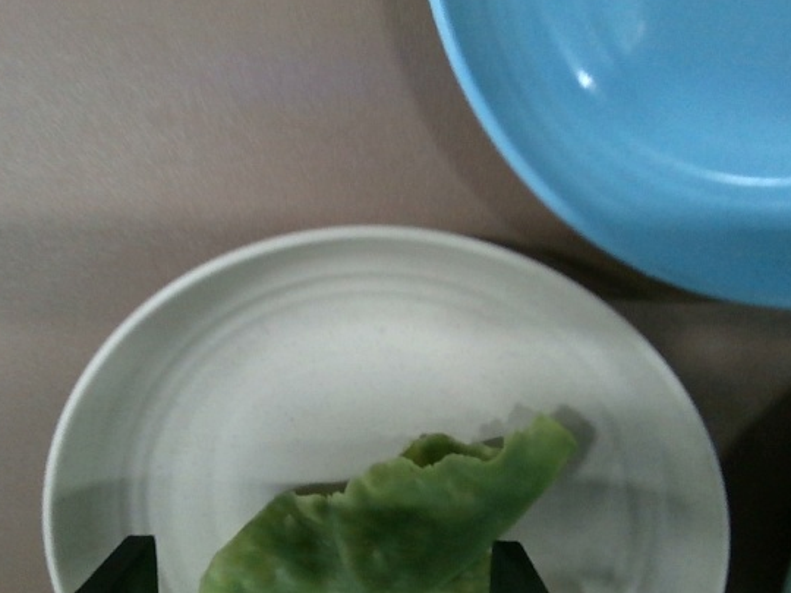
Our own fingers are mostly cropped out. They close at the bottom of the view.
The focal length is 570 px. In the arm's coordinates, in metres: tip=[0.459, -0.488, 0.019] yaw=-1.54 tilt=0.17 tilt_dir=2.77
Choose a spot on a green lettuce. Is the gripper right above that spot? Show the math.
Green lettuce: pixel (385, 582)
Going straight down, the gripper lands at: (328, 551)
Offset right in the picture ≈ 0.018 m
Offset up in the picture ≈ -0.005 m
Picture right, in the arm's axes = (cos(yaw), sin(yaw)) = (cos(-1.54), sin(-1.54)) = (0.031, -1.000)
Picture up, in the arm's axes = (-sin(yaw), cos(yaw)) = (1.000, 0.031)
Move = offset right × picture right + offset up × picture up = 0.018 × (0.031, -1.000) + (-0.005) × (1.000, 0.031) = (-0.004, -0.018) m
New position = tip + move = (0.459, -0.488) + (-0.004, -0.018) = (0.455, -0.506) m
Distance to move = √((-0.004)² + (-0.018)²) = 0.018 m
Lined up (within 0.02 m)? 0.018 < 0.02, so yes
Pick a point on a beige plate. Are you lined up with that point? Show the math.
Beige plate: pixel (327, 347)
Going straight down, the gripper lands at: (328, 551)
Offset right in the picture ≈ 0.000 m
Offset up in the picture ≈ 0.061 m
Picture right, in the arm's axes = (cos(yaw), sin(yaw)) = (cos(-1.54), sin(-1.54)) = (0.031, -1.000)
Picture up, in the arm's axes = (-sin(yaw), cos(yaw)) = (1.000, 0.031)
Move = offset right × picture right + offset up × picture up = 0.000 × (0.031, -1.000) + 0.061 × (1.000, 0.031) = (0.061, 0.002) m
New position = tip + move = (0.459, -0.488) + (0.061, 0.002) = (0.520, -0.486) m
Distance to move = √(0.061² + 0.002²) = 0.061 m
Lined up (within 0.02 m)? 0.061 ≥ 0.02, so no
